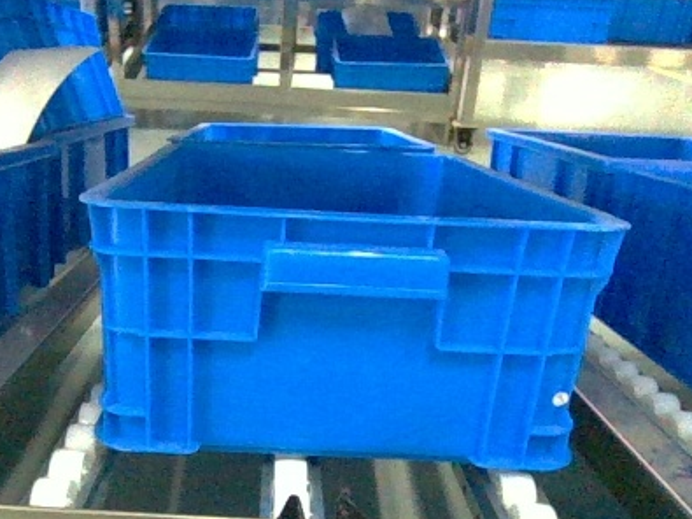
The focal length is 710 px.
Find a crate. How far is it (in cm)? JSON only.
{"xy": [310, 298], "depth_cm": 40.7}
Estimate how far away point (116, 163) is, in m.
1.101
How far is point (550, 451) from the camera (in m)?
0.447
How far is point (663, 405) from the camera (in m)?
0.583
